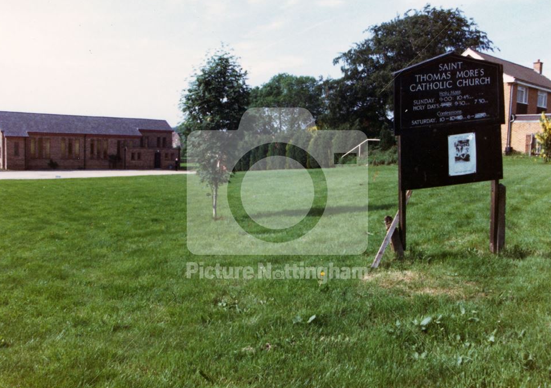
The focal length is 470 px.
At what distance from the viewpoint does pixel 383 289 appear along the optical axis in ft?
19.0

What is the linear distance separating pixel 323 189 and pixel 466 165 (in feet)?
31.3

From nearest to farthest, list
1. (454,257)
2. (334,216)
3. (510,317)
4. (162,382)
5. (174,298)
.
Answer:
(162,382) < (510,317) < (174,298) < (454,257) < (334,216)

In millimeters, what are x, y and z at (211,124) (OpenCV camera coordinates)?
(-1661, -1794, 12022)

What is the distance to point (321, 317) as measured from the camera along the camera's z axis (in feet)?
16.2

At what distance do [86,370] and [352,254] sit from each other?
4764 millimetres

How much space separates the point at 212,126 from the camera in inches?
473

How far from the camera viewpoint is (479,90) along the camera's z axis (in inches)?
272

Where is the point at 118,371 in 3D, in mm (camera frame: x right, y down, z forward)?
(-1278, 1445, 3795)

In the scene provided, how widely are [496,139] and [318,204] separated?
6902 mm

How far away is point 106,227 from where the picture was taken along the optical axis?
11.2 meters

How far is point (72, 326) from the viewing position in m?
4.80

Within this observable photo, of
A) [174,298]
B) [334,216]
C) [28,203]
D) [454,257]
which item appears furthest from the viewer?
[28,203]

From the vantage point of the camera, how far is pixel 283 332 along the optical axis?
181 inches

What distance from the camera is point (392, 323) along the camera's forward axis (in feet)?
15.6

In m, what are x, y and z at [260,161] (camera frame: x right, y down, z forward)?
(-1.08, -2.27, 32.58)

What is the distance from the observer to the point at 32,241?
9432 millimetres

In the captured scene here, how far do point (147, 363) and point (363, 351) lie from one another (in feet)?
6.19

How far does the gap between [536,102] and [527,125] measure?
778cm

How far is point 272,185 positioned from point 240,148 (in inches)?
261

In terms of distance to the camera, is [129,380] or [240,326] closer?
[129,380]

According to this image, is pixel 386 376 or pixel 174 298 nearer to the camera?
pixel 386 376

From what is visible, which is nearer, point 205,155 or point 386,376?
point 386,376
